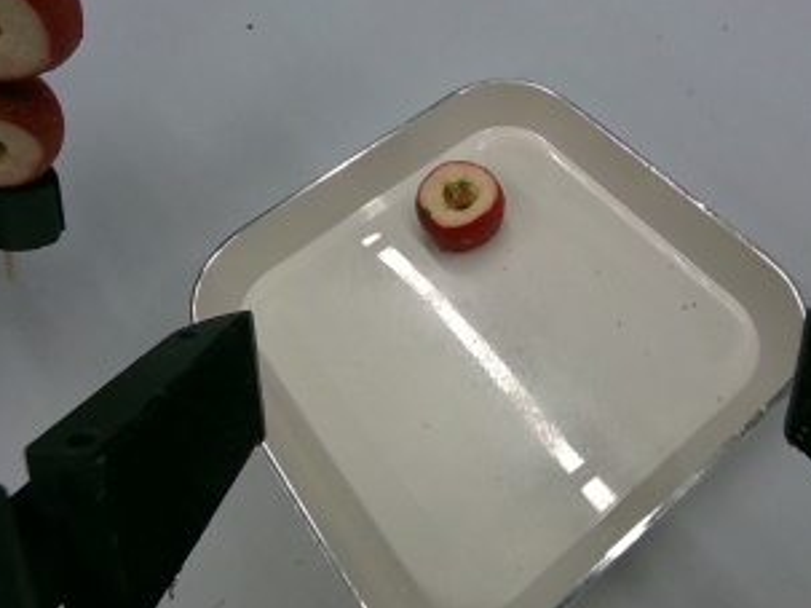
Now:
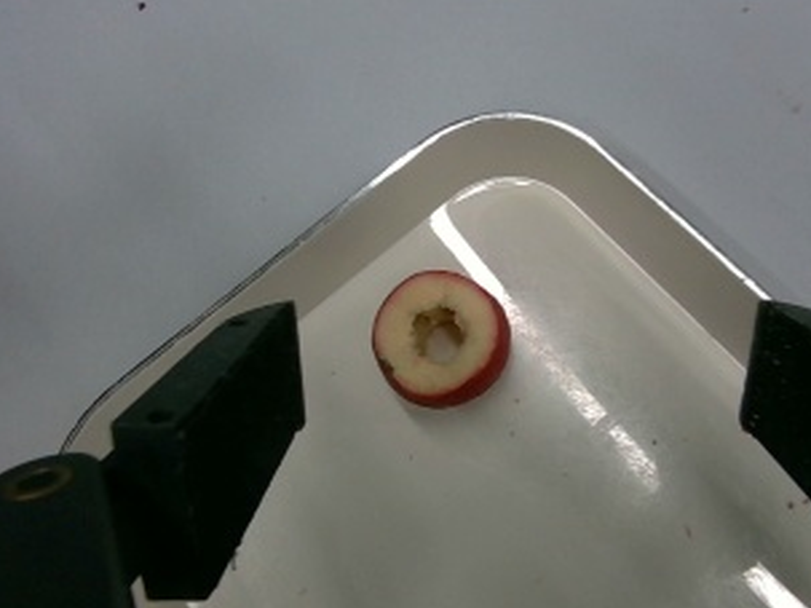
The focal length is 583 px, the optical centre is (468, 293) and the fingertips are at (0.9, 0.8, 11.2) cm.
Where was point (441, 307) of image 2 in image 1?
[461, 181]
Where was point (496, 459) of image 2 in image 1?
[493, 283]
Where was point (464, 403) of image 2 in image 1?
[472, 249]
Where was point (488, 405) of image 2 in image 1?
[488, 252]
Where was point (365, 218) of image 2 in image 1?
[412, 140]
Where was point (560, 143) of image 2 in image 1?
[540, 100]
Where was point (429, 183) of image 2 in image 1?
[453, 124]
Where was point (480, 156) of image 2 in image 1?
[486, 109]
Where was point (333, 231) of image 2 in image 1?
[392, 143]
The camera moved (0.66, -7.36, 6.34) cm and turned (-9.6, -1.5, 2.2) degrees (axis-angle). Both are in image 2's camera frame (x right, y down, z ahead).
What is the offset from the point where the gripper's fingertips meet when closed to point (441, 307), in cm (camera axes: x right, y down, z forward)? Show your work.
Match in image 1: (461, 181)
Lens distortion: small
With the camera's turn undone = (461, 181) rotated by (9.6, 1.5, -2.2) degrees = (470, 75)
Parallax in y = 75 - 307 = -232 px
Pixels from centre = 75 - 293 = -218 px
Depth = (focal length * move down - pixels from centre * move ahead) / parallax = (583 * (-7.36) - (-218) * 6.34) / (-232) = (-4290.88 - (-1382.12)) / (-232) = -2908.76 / (-232) = 12.5 cm
Right of the camera = (x - centre x) * depth / focal length = (441 - 468) * 12.5 / 583 = -0.6 cm
Down from the camera = (y - centre y) * depth / focal length = (307 - 293) * 12.5 / 583 = 0.3 cm
From the fingertips = (right, down, depth) - fingertips = (-0.6, 0.3, 12.5) - (0.9, 0.8, 11.2) = (-1.5, -0.5, 1.3) cm
Would closing now pinch that exact spot? maybe
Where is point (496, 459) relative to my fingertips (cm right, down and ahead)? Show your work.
Match in image 1: (493, 283)
Lens distortion: small
With the camera's turn undone = (493, 283) rotated by (9.6, 1.5, -2.2) degrees = (507, 183)
Parallax in y = 183 - 459 = -276 px
Pixels from centre = 183 - 293 = -110 px
Depth = (focal length * move down - pixels from centre * move ahead) / parallax = (583 * (-7.36) - (-110) * 6.34) / (-276) = (-4290.88 - (-697.4)) / (-276) = -3593.48 / (-276) = 13.0 cm
Right of the camera = (x - centre x) * depth / focal length = (496 - 468) * 13.0 / 583 = 0.6 cm
Down from the camera = (y - centre y) * depth / focal length = (459 - 293) * 13.0 / 583 = 3.7 cm
From the fingertips = (right, down, depth) - fingertips = (0.6, 3.7, 13.0) - (0.9, 0.8, 11.2) = (-0.3, 2.9, 1.8) cm
Would closing now pinch that exact spot? no
